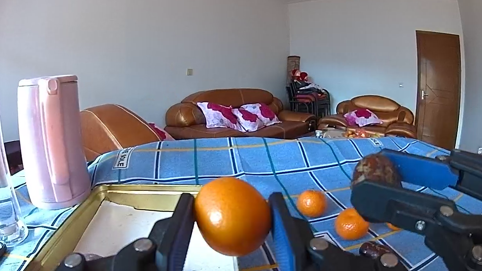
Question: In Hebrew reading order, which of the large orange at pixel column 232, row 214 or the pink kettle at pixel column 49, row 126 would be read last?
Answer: the pink kettle

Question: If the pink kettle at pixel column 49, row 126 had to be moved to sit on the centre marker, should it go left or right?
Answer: right

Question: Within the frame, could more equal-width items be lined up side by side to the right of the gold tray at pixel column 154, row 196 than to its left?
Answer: yes

